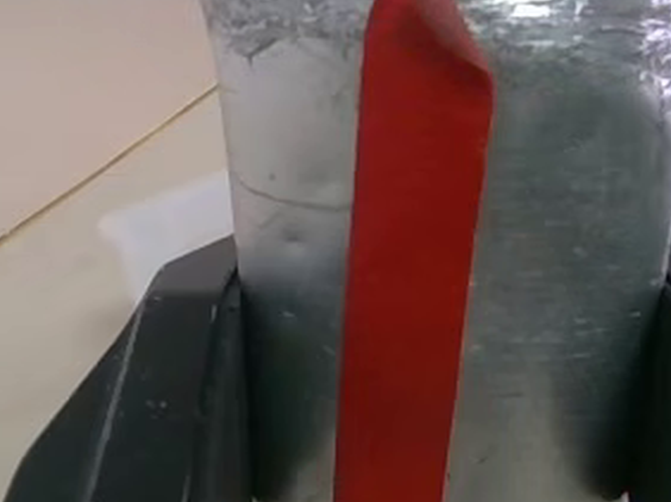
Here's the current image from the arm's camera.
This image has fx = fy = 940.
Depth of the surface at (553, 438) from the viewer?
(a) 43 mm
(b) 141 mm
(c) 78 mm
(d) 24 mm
c
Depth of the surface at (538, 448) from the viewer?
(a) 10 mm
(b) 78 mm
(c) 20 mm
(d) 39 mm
b
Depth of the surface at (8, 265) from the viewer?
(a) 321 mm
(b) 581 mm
a
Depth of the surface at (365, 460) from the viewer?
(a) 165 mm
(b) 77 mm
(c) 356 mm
b
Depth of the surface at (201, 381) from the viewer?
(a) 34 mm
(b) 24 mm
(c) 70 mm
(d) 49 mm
c
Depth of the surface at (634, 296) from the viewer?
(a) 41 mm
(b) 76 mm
b
